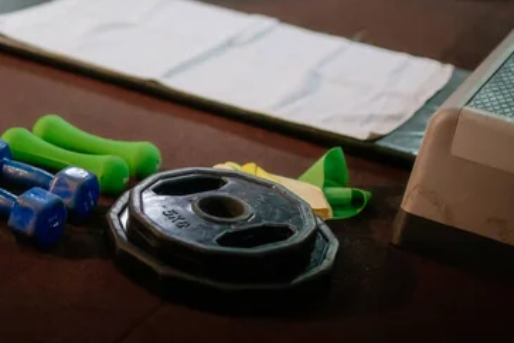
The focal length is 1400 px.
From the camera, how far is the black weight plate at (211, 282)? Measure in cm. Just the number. 156.6
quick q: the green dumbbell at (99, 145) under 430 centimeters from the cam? Yes.
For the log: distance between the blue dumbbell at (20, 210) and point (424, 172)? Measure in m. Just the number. 0.478
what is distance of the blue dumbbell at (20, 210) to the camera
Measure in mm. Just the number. 1638
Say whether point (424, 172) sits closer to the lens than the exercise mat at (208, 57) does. Yes.
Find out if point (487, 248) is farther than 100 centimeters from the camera Yes.
